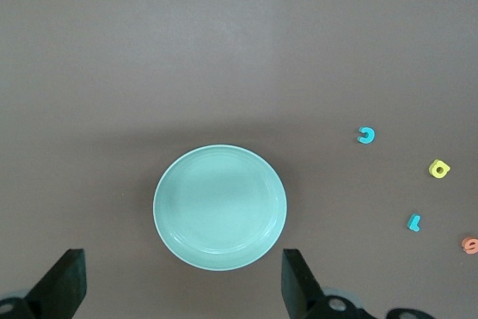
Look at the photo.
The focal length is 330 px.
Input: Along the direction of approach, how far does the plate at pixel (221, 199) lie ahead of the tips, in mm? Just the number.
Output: 342
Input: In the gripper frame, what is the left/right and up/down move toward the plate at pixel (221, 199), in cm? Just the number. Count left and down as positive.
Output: [-3.4, 7.5]
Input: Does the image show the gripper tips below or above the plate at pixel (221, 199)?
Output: below
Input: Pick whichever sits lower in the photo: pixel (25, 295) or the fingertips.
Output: pixel (25, 295)
